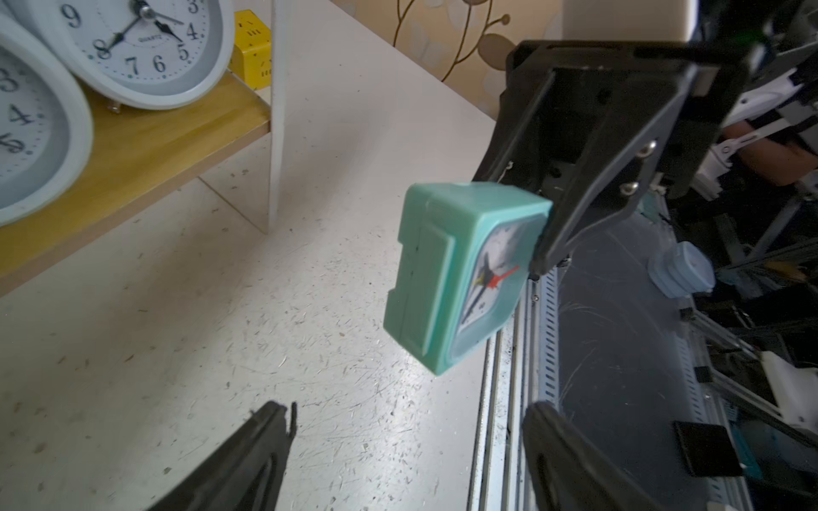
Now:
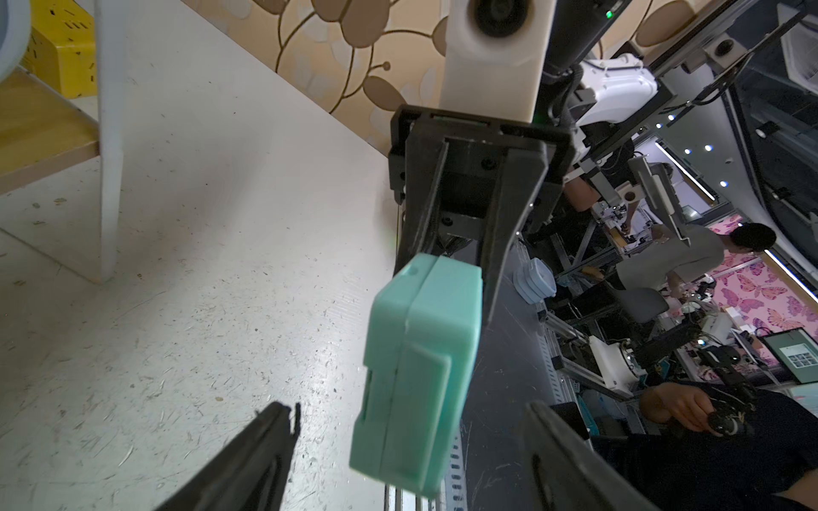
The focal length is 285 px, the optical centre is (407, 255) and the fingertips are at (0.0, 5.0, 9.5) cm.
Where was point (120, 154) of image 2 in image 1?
[282, 129]
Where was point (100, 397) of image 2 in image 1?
[268, 316]
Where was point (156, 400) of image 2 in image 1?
[301, 326]
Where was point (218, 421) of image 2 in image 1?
[340, 352]
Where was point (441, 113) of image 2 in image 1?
[562, 44]
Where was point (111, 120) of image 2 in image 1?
[278, 101]
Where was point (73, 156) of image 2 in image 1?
[255, 133]
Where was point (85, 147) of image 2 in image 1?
[262, 125]
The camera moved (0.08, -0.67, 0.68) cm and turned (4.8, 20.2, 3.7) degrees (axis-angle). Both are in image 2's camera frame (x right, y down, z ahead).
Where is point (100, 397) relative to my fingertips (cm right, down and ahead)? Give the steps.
Match in image 1: (268, 316)
Lens distortion: small, but non-square pixels can throw off triangulation
Depth ~ 21.2 cm
Right of the camera ~ -22.9 cm
Down from the camera ~ 9.9 cm
From the fingertips = (right, down, depth) - fingertips = (-22.9, 9.9, 21.2) - (0.0, 5.0, 9.5) = (-22.9, 4.9, 11.7) cm
Between the fingers? no
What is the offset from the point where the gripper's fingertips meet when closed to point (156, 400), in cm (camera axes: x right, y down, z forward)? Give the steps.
Match in image 1: (301, 326)
Lens distortion: small, but non-square pixels can throw off triangulation
Depth ~ 23.0 cm
Right of the camera ~ -20.3 cm
Down from the camera ~ 11.0 cm
From the fingertips = (right, down, depth) - fingertips = (-20.3, 11.0, 23.0) - (0.0, 5.0, 9.5) = (-20.3, 6.0, 13.5) cm
Between the fingers? no
